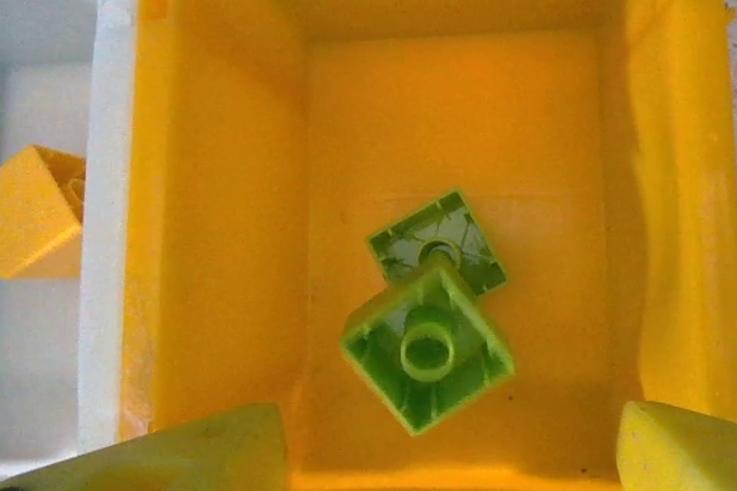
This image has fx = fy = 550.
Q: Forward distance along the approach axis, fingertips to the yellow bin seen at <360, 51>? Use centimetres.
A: 12.7 centimetres
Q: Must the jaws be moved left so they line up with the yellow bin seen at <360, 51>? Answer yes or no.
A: yes
